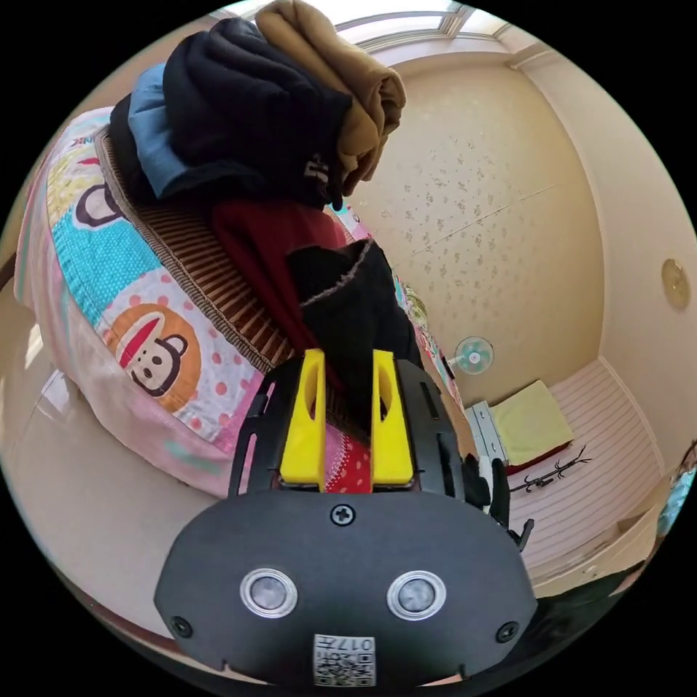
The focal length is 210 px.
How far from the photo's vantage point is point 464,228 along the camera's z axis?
60.99 inches

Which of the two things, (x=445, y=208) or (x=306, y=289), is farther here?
(x=445, y=208)

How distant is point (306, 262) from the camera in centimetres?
19.9

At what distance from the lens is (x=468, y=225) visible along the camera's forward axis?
1.525 metres

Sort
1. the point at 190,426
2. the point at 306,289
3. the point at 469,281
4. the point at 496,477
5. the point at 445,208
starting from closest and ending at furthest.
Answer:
the point at 190,426 → the point at 306,289 → the point at 496,477 → the point at 445,208 → the point at 469,281

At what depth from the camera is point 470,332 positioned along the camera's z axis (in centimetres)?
214.7

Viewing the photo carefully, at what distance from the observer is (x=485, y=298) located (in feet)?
6.211

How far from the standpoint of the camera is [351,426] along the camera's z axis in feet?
0.852

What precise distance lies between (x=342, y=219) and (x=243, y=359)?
1.135 m

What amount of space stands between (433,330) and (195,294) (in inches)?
91.58

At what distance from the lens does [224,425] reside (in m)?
0.140

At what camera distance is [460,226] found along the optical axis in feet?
5.069

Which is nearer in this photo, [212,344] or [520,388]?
[212,344]

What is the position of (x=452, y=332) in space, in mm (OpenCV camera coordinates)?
(1188, -194, 2176)

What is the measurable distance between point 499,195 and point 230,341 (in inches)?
92.77

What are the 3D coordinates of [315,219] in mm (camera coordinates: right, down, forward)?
(-55, -212, 298)

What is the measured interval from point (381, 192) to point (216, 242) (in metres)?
1.830

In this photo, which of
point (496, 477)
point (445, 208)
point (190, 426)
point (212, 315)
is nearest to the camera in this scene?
point (190, 426)

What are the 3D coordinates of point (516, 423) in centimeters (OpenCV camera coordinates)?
(238.3, 105.2, 220.1)

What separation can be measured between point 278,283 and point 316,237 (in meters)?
0.102

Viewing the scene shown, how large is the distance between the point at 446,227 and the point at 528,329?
1657 millimetres

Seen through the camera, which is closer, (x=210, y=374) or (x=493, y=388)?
(x=210, y=374)

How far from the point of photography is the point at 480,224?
1.493m
